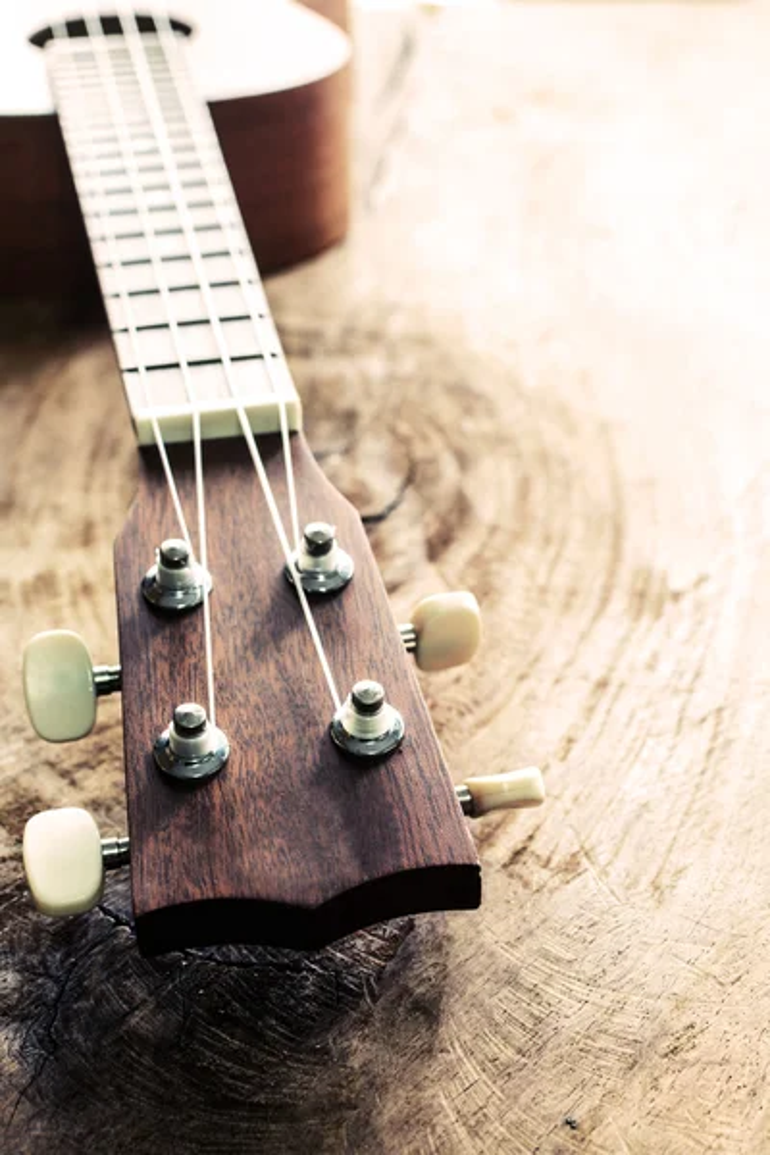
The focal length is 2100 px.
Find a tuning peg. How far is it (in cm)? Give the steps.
Location: (64, 684)
Edge pixels: (56, 630), (70, 740)
Apparent size = √((70 − 56)² + (740 − 630)²) = 111 px
True size ≈ 2.0 cm
Depth = focal length × true size ÷ apparent size = 2100 × 2.0 ÷ 111 = 37.8 cm
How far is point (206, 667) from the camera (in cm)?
37.1
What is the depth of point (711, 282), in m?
0.55
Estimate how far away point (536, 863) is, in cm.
38.5
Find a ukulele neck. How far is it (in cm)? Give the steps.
Location: (168, 235)
Edge pixels: (99, 20), (230, 436)
Apparent size = √((230 − 99)² + (436 − 20)²) = 436 px
True size ≈ 10.2 cm
Depth = focal length × true size ÷ apparent size = 2100 × 10.2 ÷ 436 = 49.1 cm
